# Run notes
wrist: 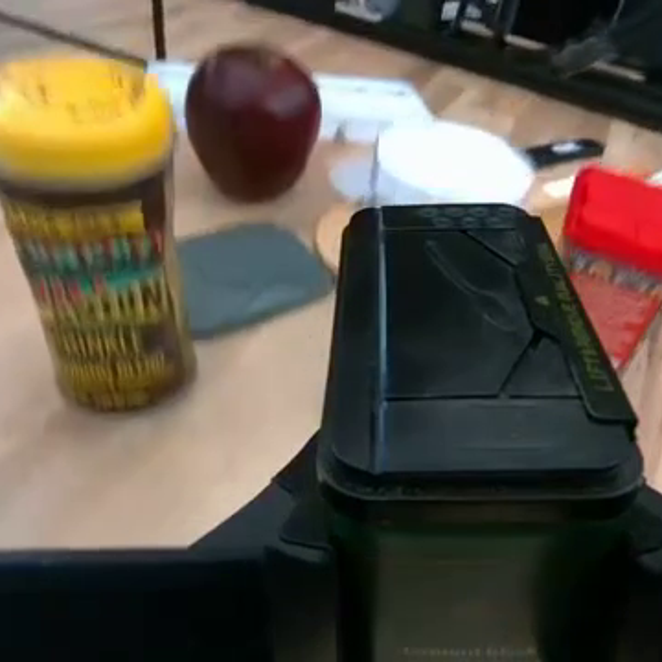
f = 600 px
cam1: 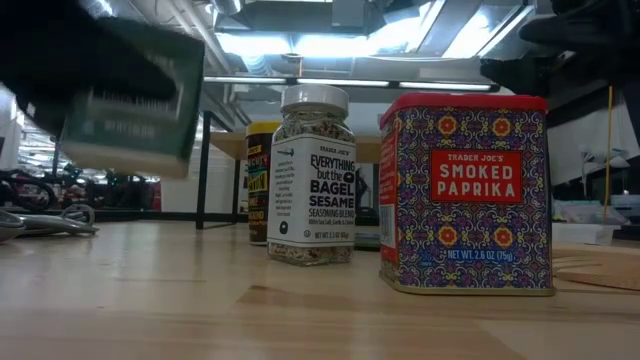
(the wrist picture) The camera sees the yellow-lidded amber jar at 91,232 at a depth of sixteen centimetres.
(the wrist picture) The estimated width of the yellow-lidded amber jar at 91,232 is five centimetres.
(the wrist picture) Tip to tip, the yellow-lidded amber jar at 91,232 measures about eleven centimetres.
